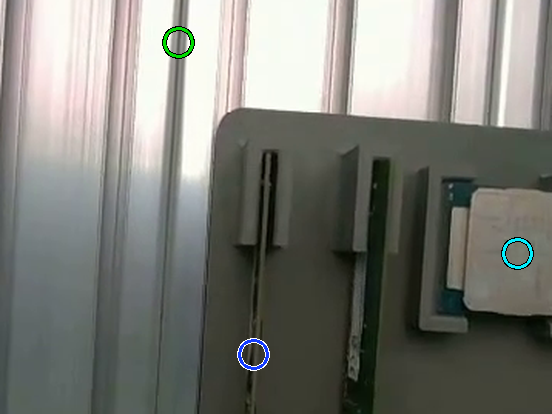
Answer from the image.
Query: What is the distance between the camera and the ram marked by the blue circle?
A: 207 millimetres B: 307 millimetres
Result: A: 207 millimetres
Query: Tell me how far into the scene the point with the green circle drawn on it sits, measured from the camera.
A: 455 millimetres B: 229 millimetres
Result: B: 229 millimetres
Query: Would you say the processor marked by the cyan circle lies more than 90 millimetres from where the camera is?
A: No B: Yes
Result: B: Yes
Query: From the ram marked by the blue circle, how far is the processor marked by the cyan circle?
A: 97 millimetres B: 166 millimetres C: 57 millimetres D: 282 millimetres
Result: A: 97 millimetres
